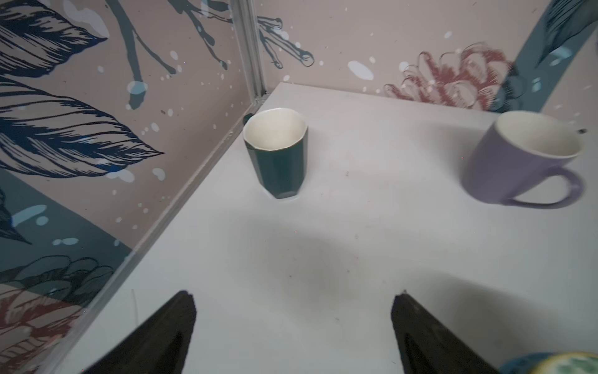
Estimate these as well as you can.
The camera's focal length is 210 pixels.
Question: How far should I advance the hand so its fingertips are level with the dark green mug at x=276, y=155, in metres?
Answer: 0.176 metres

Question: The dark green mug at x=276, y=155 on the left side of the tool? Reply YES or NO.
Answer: YES

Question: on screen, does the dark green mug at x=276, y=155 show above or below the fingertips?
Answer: above

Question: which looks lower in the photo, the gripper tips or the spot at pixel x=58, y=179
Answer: the gripper tips

